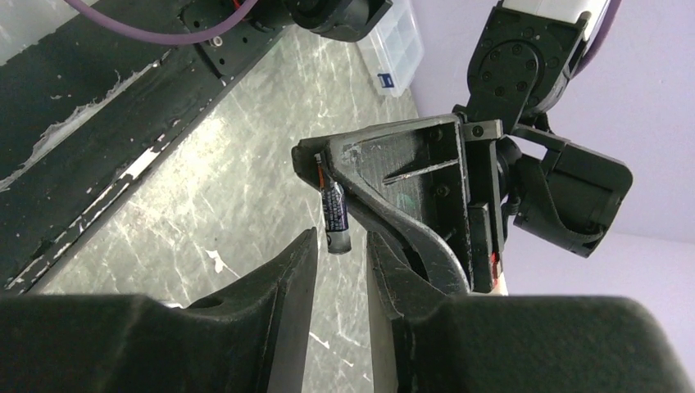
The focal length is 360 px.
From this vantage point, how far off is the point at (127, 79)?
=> 29.8 cm
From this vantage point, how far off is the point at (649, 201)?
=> 71.3 cm
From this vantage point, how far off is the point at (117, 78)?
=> 29.2 cm
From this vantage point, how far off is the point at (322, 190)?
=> 14.5 cm
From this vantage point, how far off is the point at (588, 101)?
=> 61.3 cm
